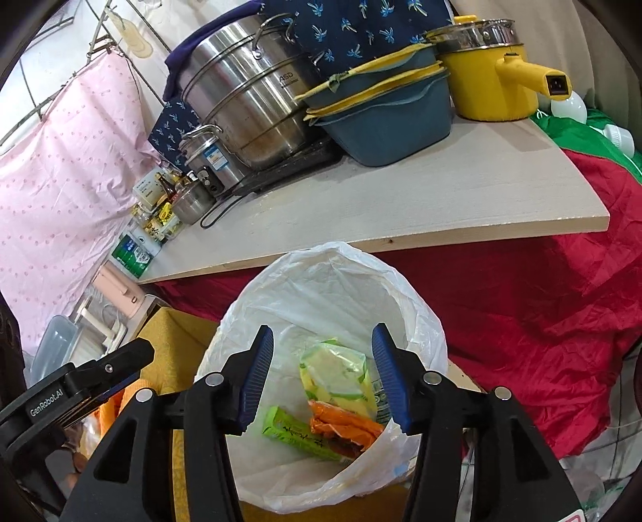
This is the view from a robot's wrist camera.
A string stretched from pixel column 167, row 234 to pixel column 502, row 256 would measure 109.9 cm.
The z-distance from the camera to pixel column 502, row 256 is 28.4 cm.
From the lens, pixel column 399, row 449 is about 10.9 cm away.
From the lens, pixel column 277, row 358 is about 32.2 cm away.
